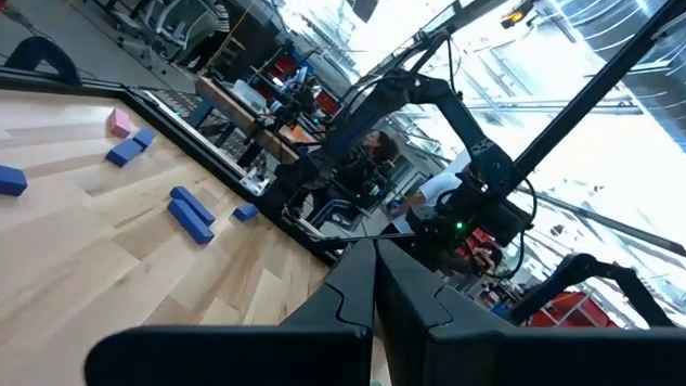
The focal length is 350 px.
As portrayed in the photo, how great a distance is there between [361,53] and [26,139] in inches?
183.20

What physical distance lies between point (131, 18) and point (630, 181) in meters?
6.699

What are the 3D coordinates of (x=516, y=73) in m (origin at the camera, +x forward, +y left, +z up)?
(4.131, -2.053, 1.417)

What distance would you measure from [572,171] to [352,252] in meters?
5.310

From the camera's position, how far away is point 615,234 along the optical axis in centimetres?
430.6

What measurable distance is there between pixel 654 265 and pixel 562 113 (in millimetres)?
4692

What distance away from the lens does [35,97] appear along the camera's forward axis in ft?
1.572

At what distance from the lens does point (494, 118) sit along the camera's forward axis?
473.0 cm

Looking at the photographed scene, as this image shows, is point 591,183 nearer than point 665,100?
No

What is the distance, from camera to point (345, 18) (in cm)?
465.3

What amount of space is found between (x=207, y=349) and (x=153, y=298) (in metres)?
0.368

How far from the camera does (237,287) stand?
467 millimetres

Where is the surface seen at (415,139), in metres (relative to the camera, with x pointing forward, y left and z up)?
(4.664, -0.963, 0.710)

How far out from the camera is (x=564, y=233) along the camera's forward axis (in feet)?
15.547

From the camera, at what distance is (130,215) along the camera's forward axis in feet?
1.389

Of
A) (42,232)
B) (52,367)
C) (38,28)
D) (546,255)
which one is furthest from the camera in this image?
(546,255)

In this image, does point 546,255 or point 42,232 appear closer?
point 42,232

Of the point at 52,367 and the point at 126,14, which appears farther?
the point at 126,14

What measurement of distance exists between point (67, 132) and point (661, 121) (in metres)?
3.396

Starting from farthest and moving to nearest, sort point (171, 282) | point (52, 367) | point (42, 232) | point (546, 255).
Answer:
point (546, 255) → point (171, 282) → point (42, 232) → point (52, 367)

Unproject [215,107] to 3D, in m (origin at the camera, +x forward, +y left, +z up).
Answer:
(1.776, 0.645, 0.429)

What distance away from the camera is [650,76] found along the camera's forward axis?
7.643 ft

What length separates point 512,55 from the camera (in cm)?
393.4
